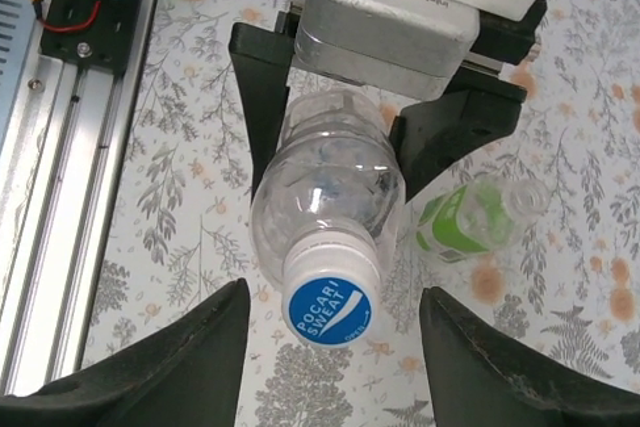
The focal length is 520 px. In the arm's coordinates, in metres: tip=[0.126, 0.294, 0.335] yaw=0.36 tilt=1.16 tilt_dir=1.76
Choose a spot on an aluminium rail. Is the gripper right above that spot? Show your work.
Aluminium rail: at (36, 114)
Spot straight below the gripper: (334, 296)
Offset right in the image ~ -0.150 m
Offset up in the image ~ 0.187 m
Image right, in the arm's axes = (cos(yaw), sin(yaw)) = (cos(0.36), sin(0.36)) = (0.936, 0.352)
Image up, in the arm's axes = (-sin(yaw), cos(yaw)) = (-0.352, 0.936)
Move = offset right * image right + offset up * image up = -0.150 * (0.936, 0.352) + 0.187 * (-0.352, 0.936) = (-0.206, 0.122) m
Target = tip + move = (0.126, 0.294) + (-0.206, 0.122) = (-0.080, 0.416) m
Distance to move = sqrt((-0.206)**2 + 0.122**2) = 0.239 m
Lined up (within 0.02 m)? 0.239 >= 0.02, so no
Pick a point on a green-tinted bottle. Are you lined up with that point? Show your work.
Green-tinted bottle: at (469, 217)
Spot straight below the gripper: (334, 296)
Offset right in the image ~ 0.204 m
Offset up in the image ~ 0.104 m
Image right, in the arm's axes = (cos(yaw), sin(yaw)) = (cos(0.36), sin(0.36)) = (0.936, 0.352)
Image up, in the arm's axes = (-sin(yaw), cos(yaw)) = (-0.352, 0.936)
Move = offset right * image right + offset up * image up = 0.204 * (0.936, 0.352) + 0.104 * (-0.352, 0.936) = (0.154, 0.169) m
Target = tip + move = (0.126, 0.294) + (0.154, 0.169) = (0.280, 0.463) m
Distance to move = sqrt(0.154**2 + 0.169**2) = 0.229 m
Lined up (within 0.02 m)? 0.229 >= 0.02, so no
